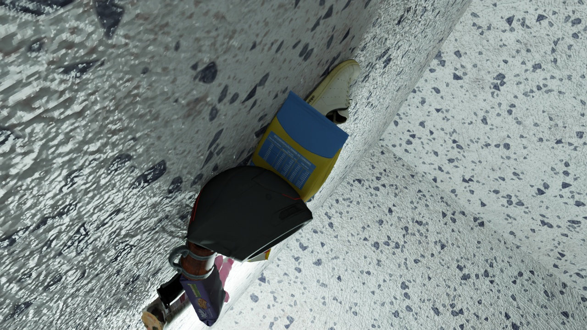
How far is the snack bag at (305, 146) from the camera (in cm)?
89.6
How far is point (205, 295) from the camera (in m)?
1.040
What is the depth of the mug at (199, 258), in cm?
95.2
